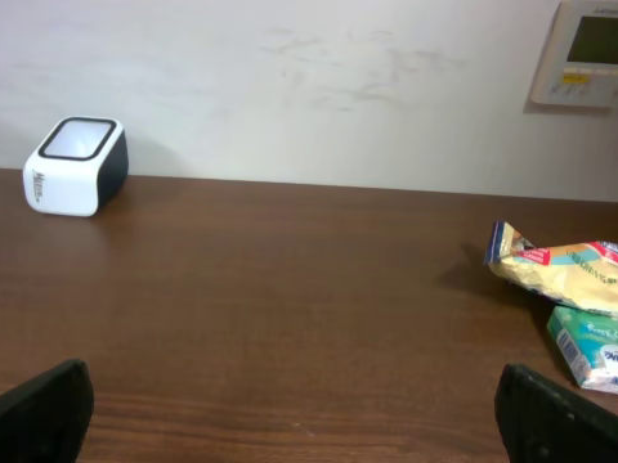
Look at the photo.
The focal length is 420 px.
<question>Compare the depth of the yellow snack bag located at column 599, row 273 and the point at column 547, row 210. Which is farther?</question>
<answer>point at column 547, row 210</answer>
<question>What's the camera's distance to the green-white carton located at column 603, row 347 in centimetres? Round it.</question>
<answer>33</answer>
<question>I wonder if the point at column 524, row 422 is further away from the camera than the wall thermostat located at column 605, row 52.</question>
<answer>no</answer>
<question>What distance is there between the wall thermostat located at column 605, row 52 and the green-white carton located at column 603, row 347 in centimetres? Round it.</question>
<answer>42</answer>
